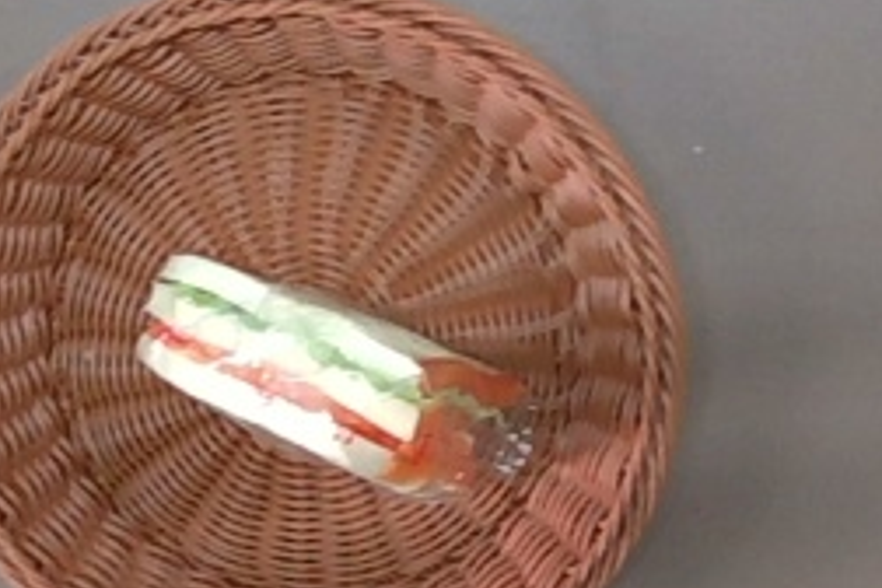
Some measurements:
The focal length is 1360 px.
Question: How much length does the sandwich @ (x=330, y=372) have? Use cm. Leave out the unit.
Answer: 16.5

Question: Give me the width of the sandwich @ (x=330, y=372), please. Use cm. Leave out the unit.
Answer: 5.3

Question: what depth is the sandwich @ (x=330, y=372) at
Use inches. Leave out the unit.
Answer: 18.8

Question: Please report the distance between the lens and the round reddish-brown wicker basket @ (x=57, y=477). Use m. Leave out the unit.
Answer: 0.565

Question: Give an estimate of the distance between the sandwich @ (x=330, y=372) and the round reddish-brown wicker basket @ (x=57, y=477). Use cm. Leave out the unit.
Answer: 15.9

